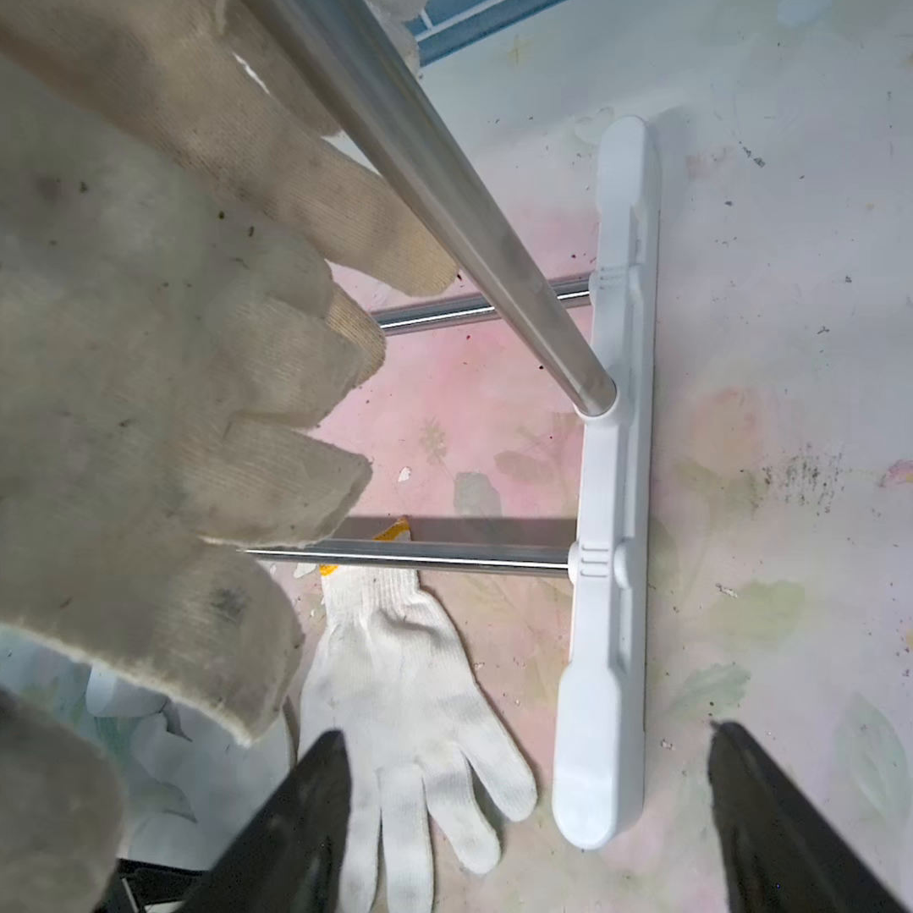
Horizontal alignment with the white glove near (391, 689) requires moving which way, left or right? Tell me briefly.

Compared with the jaws, the white glove near (391, 689) is off to the left.

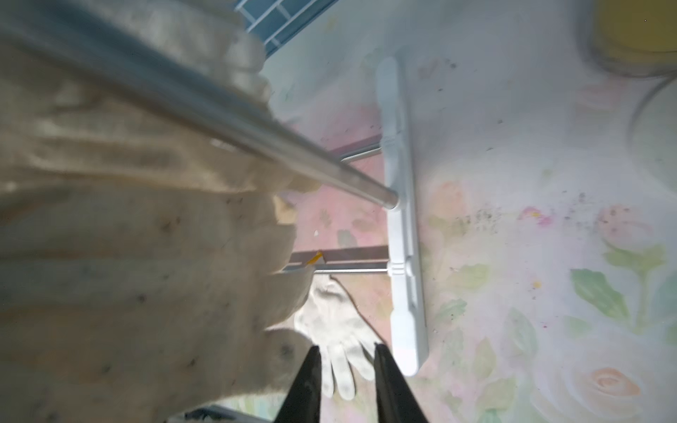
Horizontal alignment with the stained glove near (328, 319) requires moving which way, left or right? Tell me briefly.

Compared with the jaws, the stained glove near (328, 319) is off to the left.

